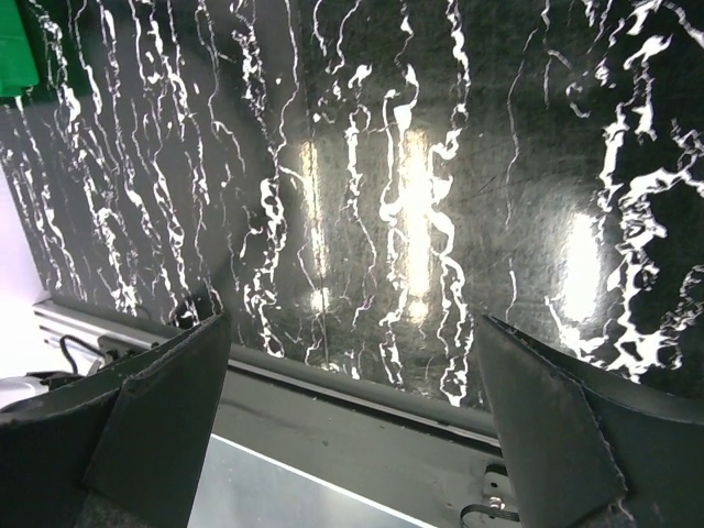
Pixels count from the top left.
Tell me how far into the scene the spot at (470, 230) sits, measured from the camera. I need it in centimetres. Approximately 33.6cm.
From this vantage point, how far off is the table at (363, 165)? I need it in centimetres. Close to 36.1cm.
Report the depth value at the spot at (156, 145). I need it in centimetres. Around 47.8cm.
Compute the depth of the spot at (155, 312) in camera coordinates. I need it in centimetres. Estimated at 59.1cm.
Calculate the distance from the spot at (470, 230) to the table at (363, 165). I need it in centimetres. About 10.3cm, straight-line.
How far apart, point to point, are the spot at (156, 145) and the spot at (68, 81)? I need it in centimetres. Around 16.0cm, point to point.
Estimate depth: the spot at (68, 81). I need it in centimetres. Looks like 51.7cm.
